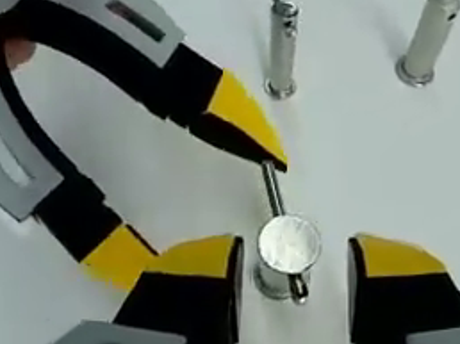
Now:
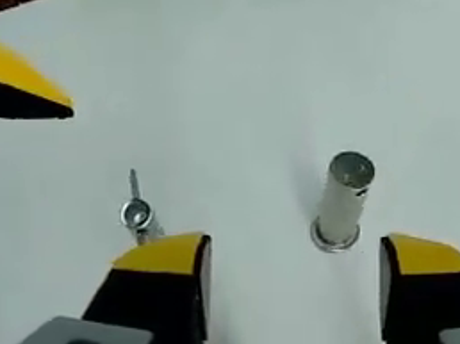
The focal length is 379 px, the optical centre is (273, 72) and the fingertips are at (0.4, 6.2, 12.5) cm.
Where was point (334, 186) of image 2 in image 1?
[429, 12]
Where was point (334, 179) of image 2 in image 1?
[430, 4]
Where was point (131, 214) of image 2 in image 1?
[281, 9]
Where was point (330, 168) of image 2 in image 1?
out of view
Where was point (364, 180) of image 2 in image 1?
[454, 7]
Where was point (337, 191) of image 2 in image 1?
[431, 17]
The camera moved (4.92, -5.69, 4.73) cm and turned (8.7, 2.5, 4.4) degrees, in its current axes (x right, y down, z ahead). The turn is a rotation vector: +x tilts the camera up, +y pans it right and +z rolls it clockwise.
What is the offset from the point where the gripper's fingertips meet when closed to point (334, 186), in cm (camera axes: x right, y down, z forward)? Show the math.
Same point in image 1: (429, 12)
Lens distortion: too large to triangulate
Estimated depth ≈ 15.2 cm
Right of the camera ≈ 2.6 cm
Down from the camera ≈ 4.8 cm
Offset = (right, down, depth) - fingertips = (2.6, 4.8, 15.2) - (0.4, 6.2, 12.5) = (2.2, -1.4, 2.7) cm
Between the fingers? no
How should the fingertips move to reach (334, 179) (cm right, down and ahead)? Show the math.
Same point in image 1: (430, 4)
Lens distortion: too large to triangulate
Estimated depth ≈ 14.9 cm
Right of the camera ≈ 2.5 cm
Down from the camera ≈ 4.4 cm
Offset = (right, down, depth) - fingertips = (2.5, 4.4, 14.9) - (0.4, 6.2, 12.5) = (2.1, -1.8, 2.4) cm
Between the fingers? no
